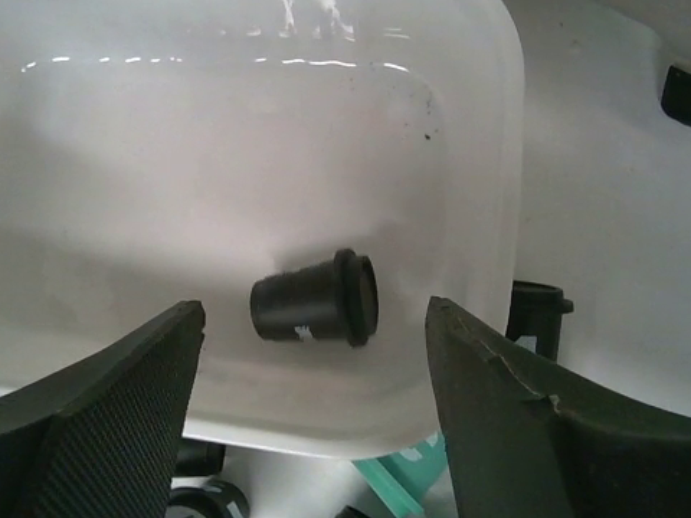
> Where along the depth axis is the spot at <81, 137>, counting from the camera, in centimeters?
25.3
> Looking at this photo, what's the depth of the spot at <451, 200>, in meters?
0.230
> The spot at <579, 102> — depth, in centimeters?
22.8
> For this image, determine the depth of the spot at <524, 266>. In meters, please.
0.223
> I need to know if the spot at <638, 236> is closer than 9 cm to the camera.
no
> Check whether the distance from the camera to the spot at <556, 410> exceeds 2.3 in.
yes
